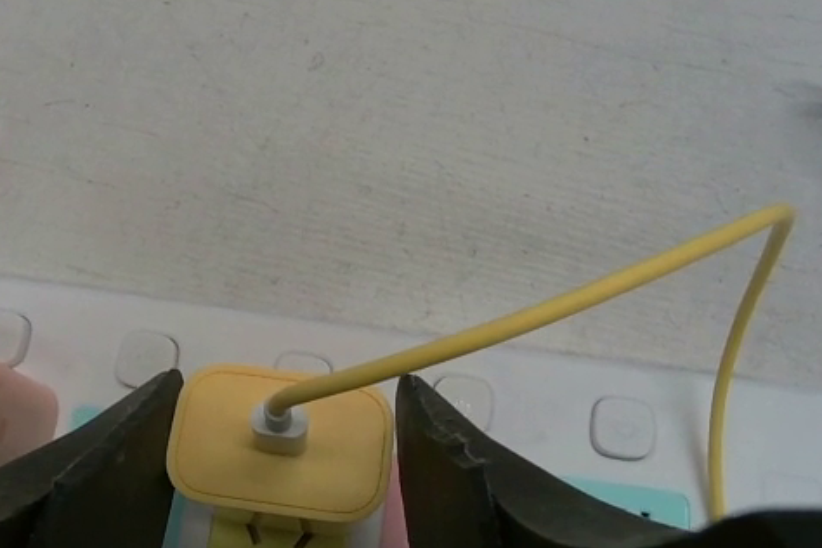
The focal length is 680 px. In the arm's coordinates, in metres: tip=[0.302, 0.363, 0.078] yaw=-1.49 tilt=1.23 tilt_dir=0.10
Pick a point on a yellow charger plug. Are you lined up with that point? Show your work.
Yellow charger plug: pixel (288, 489)
Where the gripper would land if lowered vertically: (289, 392)
Error right in the image: about 0.001 m
Error up in the image: about -0.022 m
Image right, in the arm's axes = (cos(yaw), sin(yaw)) = (cos(-1.49), sin(-1.49)) = (0.081, -0.997)
Image up, in the arm's axes = (-sin(yaw), cos(yaw)) = (0.997, 0.081)
Move = error right * image right + error up * image up = 0.001 * (0.081, -0.997) + (-0.022) * (0.997, 0.081) = (-0.022, -0.003) m
Target = tip + move = (0.302, 0.363) + (-0.022, -0.003) = (0.280, 0.360) m
Length of the move = sqrt((-0.022)^2 + (-0.003)^2) = 0.022 m
Lined up (within 0.02 m)? 0.022 >= 0.02, so no
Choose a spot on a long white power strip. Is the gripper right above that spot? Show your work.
Long white power strip: pixel (613, 427)
Where the gripper would land if lowered vertically: (289, 392)
Error right in the image: about 0.080 m
Error up in the image: about -0.001 m
Image right, in the arm's axes = (cos(yaw), sin(yaw)) = (cos(-1.49), sin(-1.49)) = (0.081, -0.997)
Image up, in the arm's axes = (-sin(yaw), cos(yaw)) = (0.997, 0.081)
Move = error right * image right + error up * image up = 0.080 * (0.081, -0.997) + (-0.001) * (0.997, 0.081) = (0.005, -0.080) m
Target = tip + move = (0.302, 0.363) + (0.005, -0.080) = (0.307, 0.283) m
Length of the move = sqrt(0.005^2 + (-0.080)^2) = 0.080 m
Lined up (within 0.02 m)? 0.080 >= 0.02, so no
